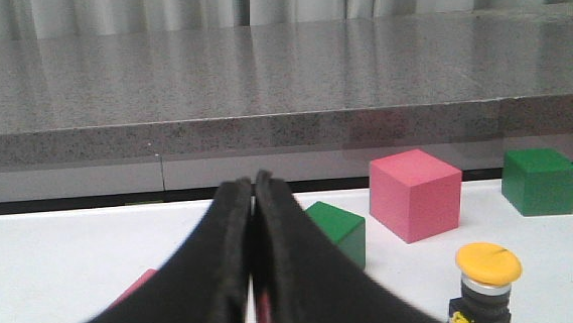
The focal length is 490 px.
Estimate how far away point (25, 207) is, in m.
0.579
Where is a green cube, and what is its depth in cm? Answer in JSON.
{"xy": [538, 175], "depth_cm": 47.9}
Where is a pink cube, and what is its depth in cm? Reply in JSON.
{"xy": [415, 188], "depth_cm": 44.8}
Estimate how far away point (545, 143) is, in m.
0.556
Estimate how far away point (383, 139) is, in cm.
55.2
